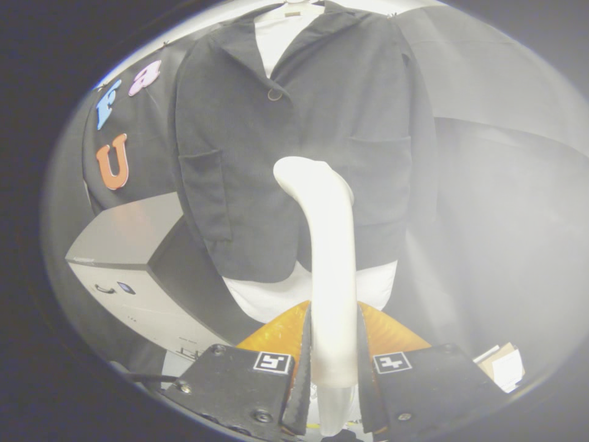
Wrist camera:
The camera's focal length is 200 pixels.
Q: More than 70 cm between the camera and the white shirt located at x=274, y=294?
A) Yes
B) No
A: B
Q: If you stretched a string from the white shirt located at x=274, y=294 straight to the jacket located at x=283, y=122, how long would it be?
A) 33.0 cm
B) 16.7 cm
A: A
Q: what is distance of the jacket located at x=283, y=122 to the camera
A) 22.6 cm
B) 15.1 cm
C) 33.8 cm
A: A
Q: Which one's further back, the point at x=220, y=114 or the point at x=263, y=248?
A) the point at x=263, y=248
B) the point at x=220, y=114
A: A
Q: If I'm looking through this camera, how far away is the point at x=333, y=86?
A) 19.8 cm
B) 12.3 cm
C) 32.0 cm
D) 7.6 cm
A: A
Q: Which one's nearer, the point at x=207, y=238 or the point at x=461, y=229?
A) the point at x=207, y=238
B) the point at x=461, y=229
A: A
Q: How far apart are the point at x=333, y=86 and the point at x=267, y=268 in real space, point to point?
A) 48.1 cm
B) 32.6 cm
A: B
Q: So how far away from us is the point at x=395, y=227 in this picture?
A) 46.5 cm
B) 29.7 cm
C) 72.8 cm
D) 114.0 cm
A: B
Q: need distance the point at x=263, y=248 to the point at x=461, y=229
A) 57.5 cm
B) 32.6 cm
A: A
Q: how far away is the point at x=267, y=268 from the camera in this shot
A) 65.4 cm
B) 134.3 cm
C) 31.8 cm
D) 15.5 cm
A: C
